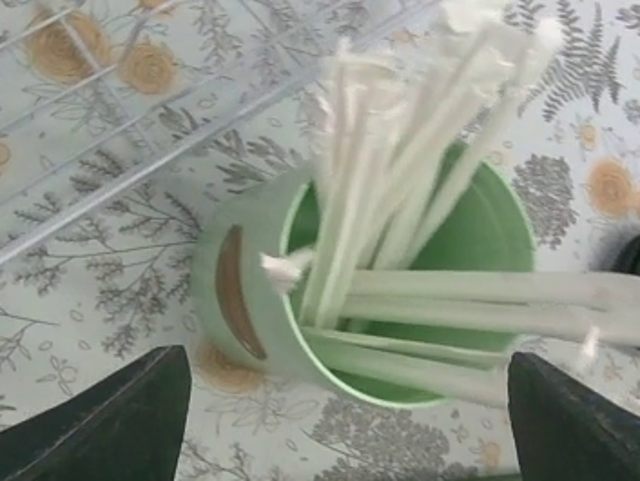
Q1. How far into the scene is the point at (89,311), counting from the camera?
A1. 365 mm

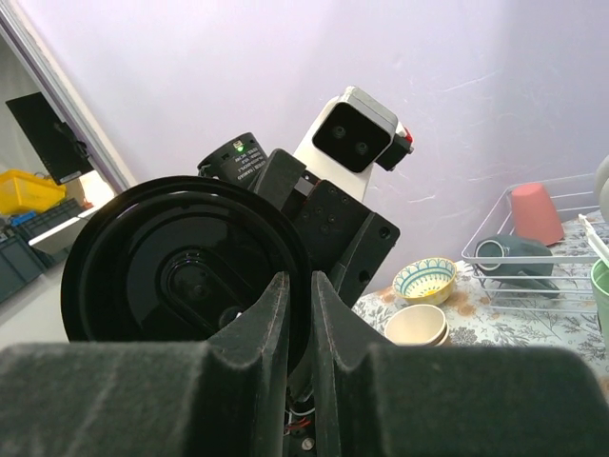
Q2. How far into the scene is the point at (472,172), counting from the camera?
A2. 764 mm

